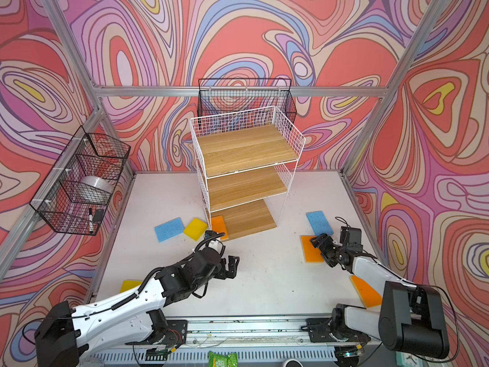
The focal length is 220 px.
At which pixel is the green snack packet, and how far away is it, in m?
(231, 360), 0.688 m
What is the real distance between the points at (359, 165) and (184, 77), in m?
0.956
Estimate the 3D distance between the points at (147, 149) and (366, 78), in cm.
104.0
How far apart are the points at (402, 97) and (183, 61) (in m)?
0.870
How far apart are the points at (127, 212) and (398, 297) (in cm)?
105.6
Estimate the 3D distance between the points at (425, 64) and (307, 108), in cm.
40.9
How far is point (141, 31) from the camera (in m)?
0.790
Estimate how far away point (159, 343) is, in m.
0.715
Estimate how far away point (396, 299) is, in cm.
44.0
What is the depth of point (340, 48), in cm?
83.4
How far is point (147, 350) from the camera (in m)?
0.713
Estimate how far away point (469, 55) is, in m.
0.631
